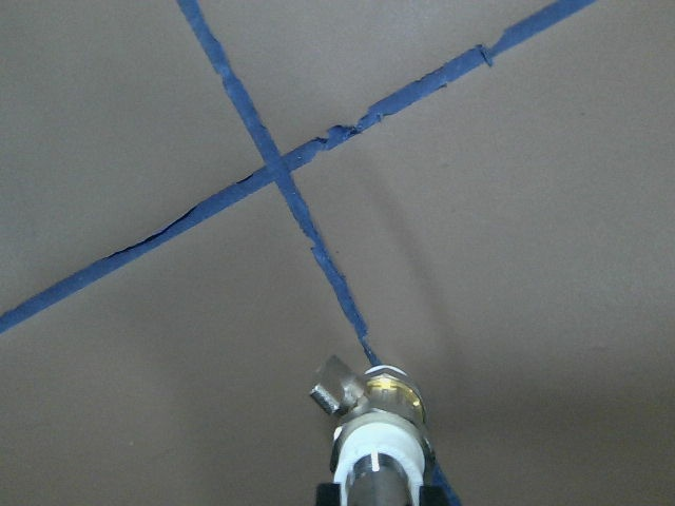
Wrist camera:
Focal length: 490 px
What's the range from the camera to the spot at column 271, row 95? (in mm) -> 270 millimetres.
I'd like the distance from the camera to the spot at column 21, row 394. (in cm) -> 30.0 centimetres.
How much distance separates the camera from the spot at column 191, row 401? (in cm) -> 28.7 centimetres.
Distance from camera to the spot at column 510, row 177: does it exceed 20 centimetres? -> Yes.
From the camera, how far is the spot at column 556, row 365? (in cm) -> 26.0 centimetres.
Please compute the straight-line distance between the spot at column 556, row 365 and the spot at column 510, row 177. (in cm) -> 10.3 centimetres.
